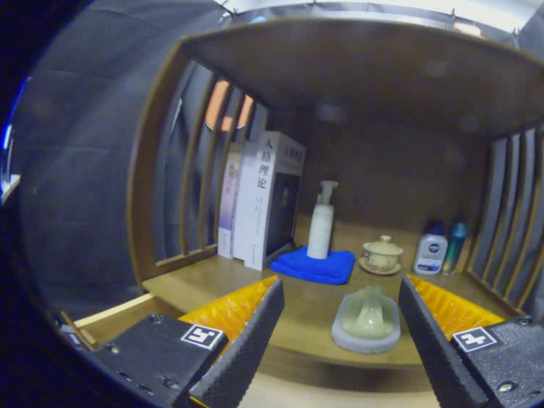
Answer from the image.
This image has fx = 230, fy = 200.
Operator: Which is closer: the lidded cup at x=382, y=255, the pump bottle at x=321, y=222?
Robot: The lidded cup
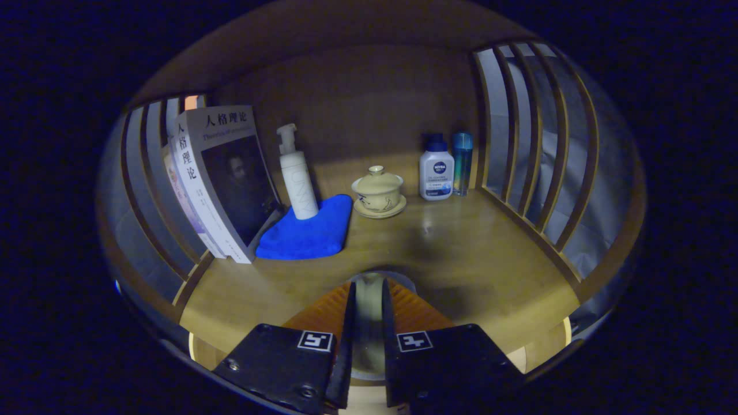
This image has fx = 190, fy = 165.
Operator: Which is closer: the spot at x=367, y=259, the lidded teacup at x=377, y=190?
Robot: The spot at x=367, y=259
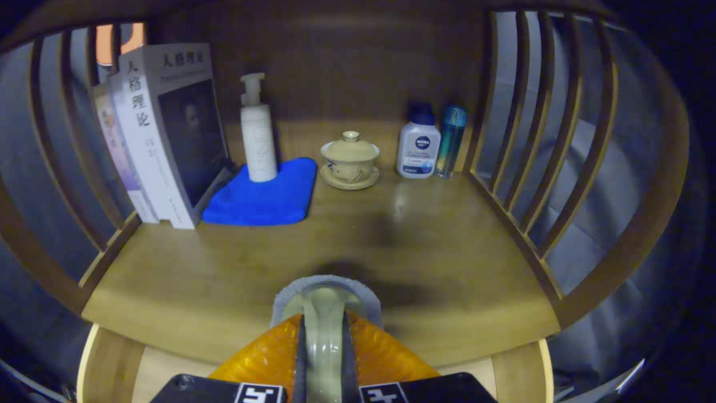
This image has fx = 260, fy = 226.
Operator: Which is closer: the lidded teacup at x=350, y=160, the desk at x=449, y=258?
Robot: The desk
